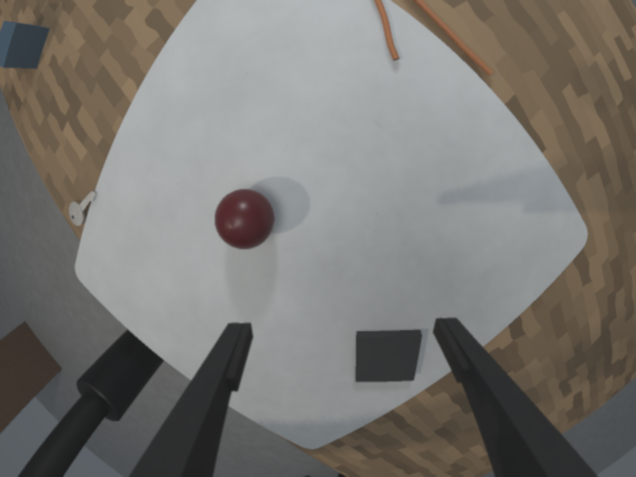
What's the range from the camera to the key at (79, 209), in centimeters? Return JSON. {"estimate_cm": 20.9}
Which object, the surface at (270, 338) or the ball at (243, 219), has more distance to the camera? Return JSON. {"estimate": "surface at (270, 338)"}
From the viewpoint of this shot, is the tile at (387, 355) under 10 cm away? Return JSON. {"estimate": false}
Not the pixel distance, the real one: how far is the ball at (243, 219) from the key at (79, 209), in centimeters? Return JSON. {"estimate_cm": 18.9}
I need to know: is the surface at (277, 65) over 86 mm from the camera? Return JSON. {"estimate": true}
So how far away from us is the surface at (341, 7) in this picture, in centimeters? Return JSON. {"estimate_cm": 14.0}
